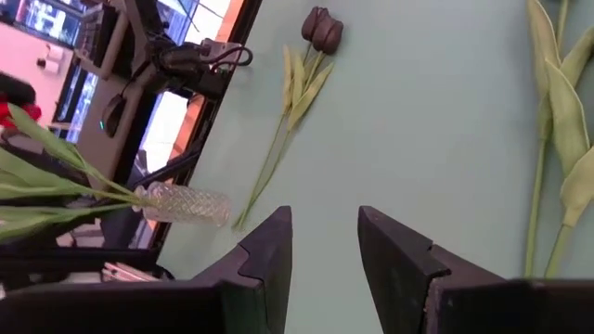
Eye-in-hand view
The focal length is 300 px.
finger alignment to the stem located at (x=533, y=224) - Right: 153 millimeters / down: 56 millimeters.
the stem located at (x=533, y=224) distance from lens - 212 millimeters.
